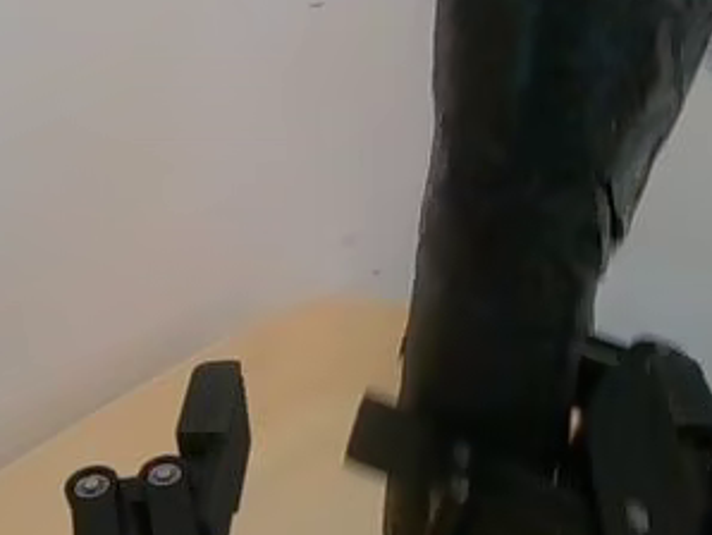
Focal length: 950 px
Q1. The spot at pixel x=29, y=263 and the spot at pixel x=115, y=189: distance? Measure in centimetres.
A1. 5.8 centimetres

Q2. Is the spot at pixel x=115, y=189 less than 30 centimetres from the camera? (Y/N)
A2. N

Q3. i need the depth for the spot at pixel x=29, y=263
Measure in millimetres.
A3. 444 millimetres

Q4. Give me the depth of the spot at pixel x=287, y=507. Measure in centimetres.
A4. 49.2 centimetres

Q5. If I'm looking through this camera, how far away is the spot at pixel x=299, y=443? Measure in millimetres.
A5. 541 millimetres

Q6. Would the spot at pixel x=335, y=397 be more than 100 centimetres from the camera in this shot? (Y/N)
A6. N

